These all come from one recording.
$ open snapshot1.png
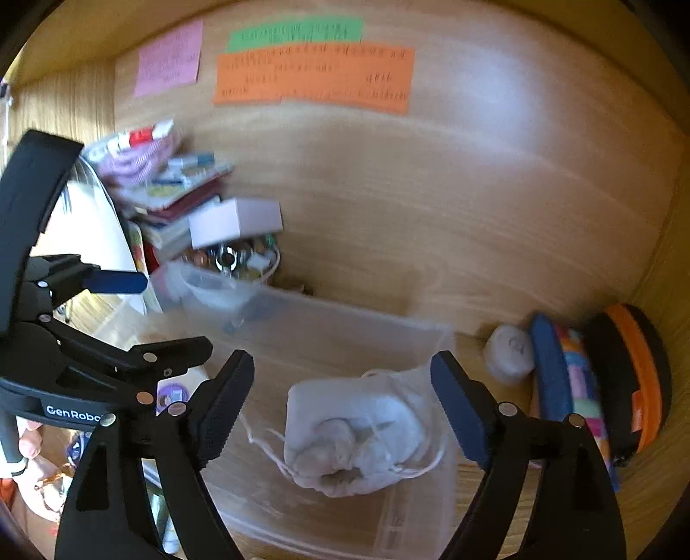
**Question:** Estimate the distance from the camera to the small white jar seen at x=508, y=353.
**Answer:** ~23.4 cm.

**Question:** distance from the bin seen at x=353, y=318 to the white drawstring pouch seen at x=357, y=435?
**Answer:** ~8.4 cm.

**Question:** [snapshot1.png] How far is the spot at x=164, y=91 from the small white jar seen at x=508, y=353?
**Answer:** ~52.4 cm.

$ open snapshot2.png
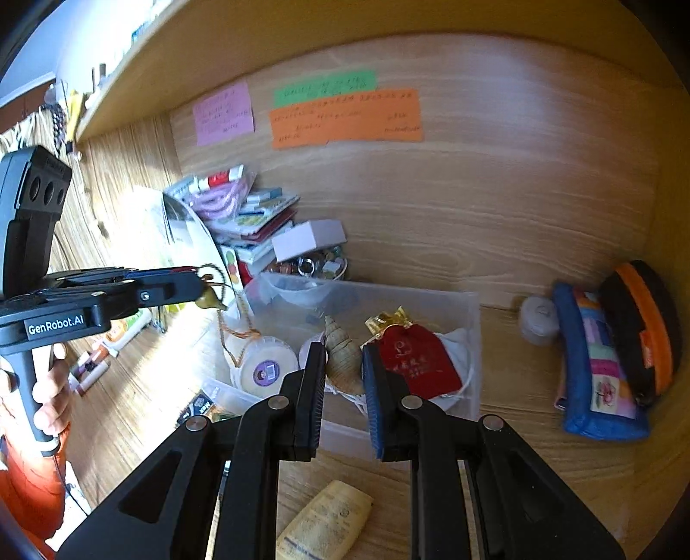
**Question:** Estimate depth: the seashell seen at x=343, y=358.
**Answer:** ~11.9 cm.

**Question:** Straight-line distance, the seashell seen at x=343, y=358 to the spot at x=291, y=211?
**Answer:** ~30.8 cm.

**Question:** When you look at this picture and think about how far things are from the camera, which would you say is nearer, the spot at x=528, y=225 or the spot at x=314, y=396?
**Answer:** The spot at x=314, y=396.

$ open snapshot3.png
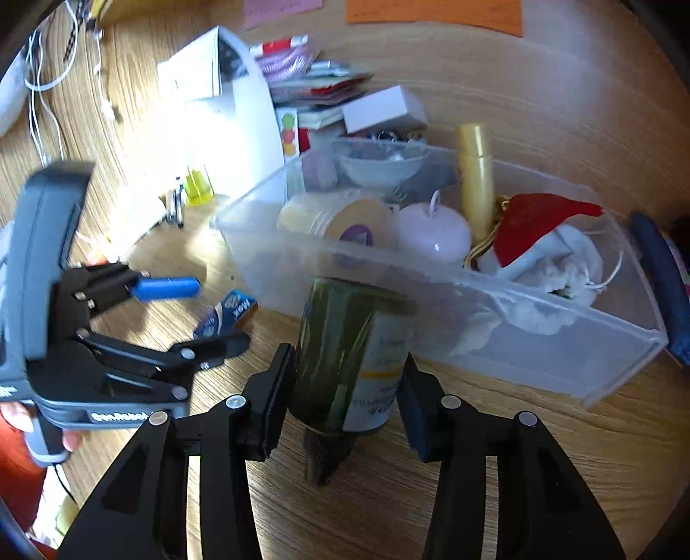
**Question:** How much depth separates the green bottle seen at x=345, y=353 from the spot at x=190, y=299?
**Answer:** ~11.8 cm.

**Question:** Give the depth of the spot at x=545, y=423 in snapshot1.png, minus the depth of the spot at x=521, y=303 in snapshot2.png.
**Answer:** -24.6 cm.

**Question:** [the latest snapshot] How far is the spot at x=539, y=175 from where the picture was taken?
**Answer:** ~16.3 cm.

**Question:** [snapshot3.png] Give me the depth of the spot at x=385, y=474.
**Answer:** ~10.6 cm.

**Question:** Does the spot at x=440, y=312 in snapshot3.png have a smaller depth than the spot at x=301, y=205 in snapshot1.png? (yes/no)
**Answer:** Yes.

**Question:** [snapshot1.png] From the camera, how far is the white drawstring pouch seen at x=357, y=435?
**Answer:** ~14.7 cm.

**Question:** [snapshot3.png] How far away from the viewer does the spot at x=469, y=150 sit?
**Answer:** ~14.9 cm.

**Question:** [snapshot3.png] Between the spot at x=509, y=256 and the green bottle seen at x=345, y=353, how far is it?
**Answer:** ~10.6 cm.

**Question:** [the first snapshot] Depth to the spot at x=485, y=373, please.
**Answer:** ~24.5 cm.

